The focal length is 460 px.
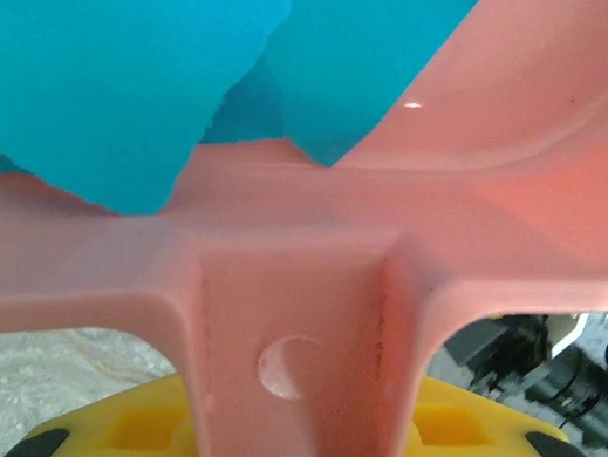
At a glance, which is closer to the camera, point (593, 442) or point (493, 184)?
point (493, 184)

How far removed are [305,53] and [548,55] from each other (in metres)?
0.039

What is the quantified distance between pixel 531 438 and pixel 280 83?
6.2 centimetres

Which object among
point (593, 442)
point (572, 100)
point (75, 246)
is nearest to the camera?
point (75, 246)

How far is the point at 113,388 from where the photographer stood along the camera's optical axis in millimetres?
389

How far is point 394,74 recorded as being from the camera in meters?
0.071

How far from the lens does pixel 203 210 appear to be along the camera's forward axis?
0.061 metres

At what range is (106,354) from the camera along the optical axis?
39.2 cm

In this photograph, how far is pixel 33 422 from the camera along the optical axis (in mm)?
342

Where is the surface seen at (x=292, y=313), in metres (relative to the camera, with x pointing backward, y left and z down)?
(-0.056, 0.001, 0.010)

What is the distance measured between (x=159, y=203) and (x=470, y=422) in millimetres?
56

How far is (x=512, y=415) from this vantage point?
2.72 inches

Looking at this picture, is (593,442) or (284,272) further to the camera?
(593,442)

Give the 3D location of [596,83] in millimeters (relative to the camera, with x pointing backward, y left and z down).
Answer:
(-73, -47, -23)

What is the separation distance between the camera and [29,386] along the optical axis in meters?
0.346

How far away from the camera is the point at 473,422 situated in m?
0.069

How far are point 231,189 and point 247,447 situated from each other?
0.035 m

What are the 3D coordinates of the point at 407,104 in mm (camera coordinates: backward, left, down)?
(-74, -17, -20)

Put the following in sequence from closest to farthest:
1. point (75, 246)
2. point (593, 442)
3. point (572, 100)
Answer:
1. point (75, 246)
2. point (572, 100)
3. point (593, 442)

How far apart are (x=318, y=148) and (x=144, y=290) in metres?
0.039

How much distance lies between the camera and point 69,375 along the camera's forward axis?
1.205 feet

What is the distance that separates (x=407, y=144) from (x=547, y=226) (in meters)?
0.025
